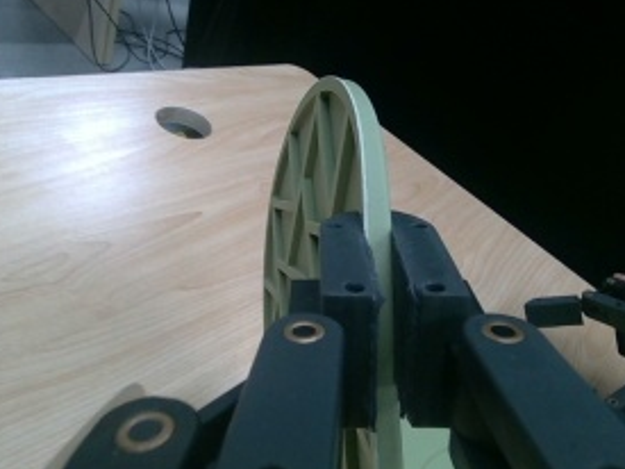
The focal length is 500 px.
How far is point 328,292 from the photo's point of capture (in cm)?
7.9

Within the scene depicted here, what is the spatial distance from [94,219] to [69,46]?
1526 mm

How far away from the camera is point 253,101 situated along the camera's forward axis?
0.517 meters

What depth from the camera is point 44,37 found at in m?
1.546

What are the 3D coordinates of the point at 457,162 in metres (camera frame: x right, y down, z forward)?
(0.298, -0.146, 1.000)

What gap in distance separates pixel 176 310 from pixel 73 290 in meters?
0.055

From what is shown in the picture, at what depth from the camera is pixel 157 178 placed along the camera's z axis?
0.366 m

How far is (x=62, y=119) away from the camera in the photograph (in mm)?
373

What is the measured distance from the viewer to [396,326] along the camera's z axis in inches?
3.44

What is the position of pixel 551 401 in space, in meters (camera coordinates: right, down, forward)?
(0.028, 0.019, 0.057)

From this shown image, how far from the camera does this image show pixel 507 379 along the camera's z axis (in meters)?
0.061

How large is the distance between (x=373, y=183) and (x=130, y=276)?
0.729 ft

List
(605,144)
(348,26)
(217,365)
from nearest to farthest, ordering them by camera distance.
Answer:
(217,365), (605,144), (348,26)

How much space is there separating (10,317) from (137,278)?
0.067 metres

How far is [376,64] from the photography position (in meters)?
1.119

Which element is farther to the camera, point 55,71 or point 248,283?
point 55,71

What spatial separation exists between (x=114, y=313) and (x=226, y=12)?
1.341 m

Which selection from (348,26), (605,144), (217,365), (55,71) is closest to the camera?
(217,365)

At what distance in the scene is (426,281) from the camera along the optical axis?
8.1cm

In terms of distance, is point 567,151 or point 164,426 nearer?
point 164,426

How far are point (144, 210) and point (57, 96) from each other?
0.142 m

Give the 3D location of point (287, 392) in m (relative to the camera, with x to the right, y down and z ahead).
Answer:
(-0.003, 0.019, 0.060)

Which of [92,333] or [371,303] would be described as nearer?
[371,303]
